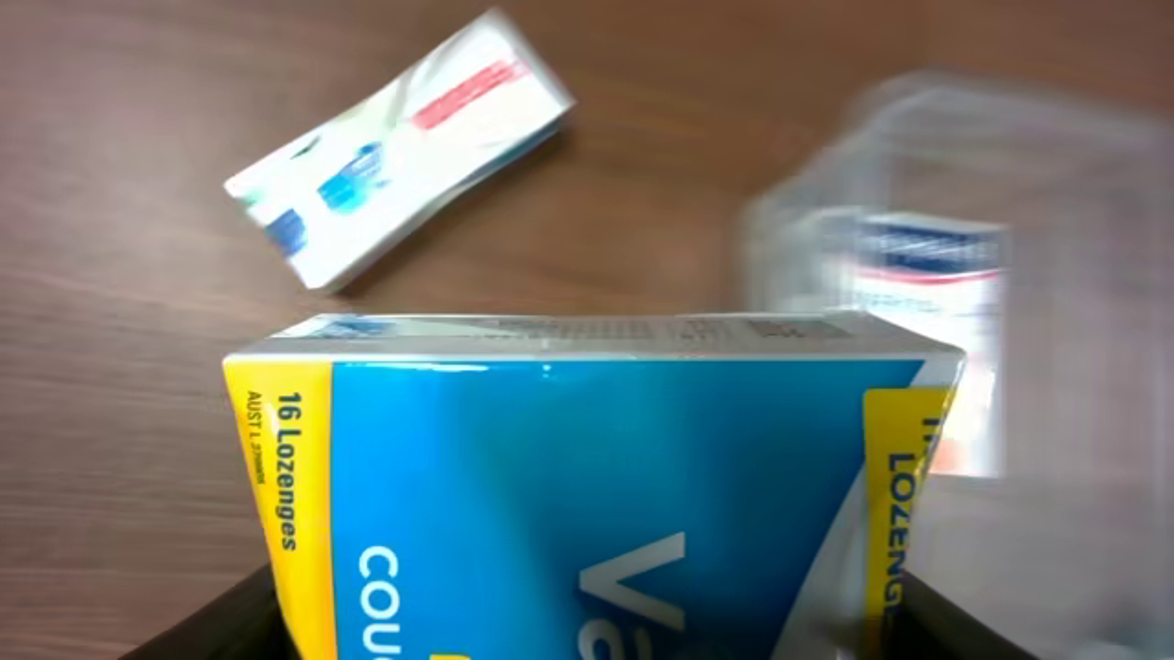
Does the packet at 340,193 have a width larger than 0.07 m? No
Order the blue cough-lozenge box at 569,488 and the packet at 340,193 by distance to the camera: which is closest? The blue cough-lozenge box
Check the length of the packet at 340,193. ~0.121 m
